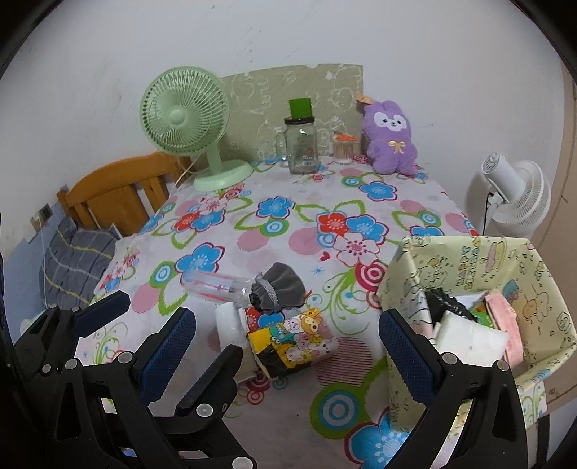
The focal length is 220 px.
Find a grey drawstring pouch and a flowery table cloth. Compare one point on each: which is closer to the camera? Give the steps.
Grey drawstring pouch: pixel (277, 289), depth ≈ 23.1 cm
Flowery table cloth: pixel (337, 223), depth ≈ 36.0 cm
Comparison: 23.1 < 36.0
Closer: grey drawstring pouch
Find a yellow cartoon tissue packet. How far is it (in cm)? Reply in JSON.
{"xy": [285, 347], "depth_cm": 19.0}
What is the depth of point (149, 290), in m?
0.295
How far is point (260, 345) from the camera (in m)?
0.192
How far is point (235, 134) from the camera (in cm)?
59.7
